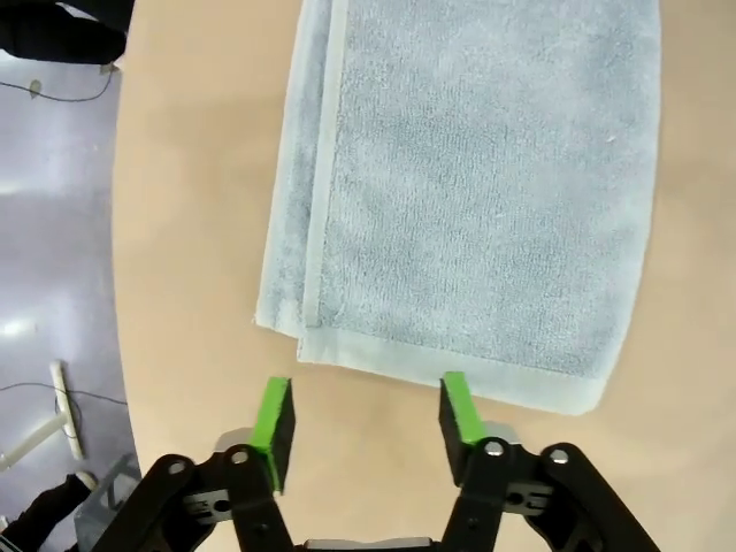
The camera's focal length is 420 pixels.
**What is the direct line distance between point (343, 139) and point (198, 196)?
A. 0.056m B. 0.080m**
B

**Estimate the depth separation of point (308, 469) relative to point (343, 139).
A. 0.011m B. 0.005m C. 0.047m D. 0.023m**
C

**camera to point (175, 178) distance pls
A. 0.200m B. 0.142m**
A

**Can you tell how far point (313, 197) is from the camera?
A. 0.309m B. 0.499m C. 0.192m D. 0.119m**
C

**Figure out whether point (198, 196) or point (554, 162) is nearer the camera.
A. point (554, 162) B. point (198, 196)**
A

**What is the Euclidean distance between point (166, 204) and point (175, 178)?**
0.015m

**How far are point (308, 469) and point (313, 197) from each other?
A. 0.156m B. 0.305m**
A

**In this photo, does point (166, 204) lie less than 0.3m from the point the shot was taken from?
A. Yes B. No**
A

